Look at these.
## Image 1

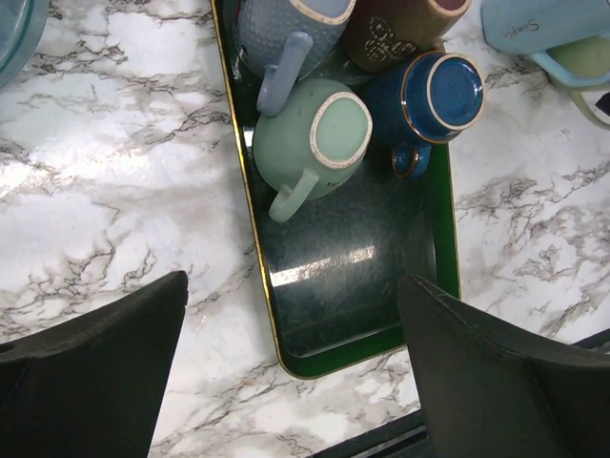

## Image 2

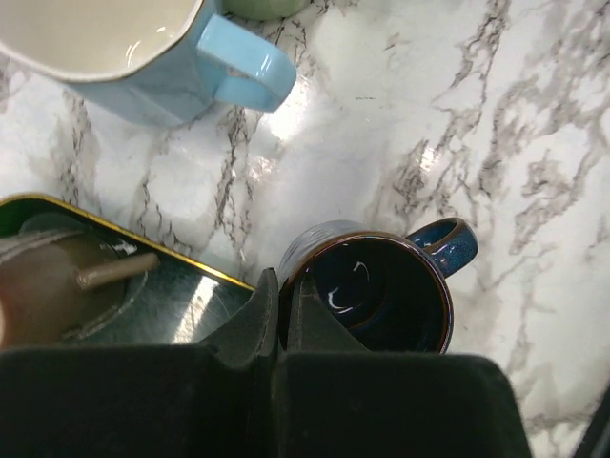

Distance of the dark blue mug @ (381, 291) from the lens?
Roughly 0.17 m

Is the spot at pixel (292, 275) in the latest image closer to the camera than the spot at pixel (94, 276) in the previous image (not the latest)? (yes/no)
Yes

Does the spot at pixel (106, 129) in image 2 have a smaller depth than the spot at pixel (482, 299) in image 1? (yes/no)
Yes

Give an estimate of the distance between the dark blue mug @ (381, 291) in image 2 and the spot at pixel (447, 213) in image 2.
Roughly 0.11 m

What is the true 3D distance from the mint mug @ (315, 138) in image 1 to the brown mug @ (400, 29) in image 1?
Roughly 0.10 m

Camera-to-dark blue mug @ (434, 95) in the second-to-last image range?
Roughly 0.24 m

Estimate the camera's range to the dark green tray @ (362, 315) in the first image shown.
Roughly 0.34 m

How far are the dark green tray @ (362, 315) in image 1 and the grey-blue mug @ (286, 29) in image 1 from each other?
Roughly 0.24 m

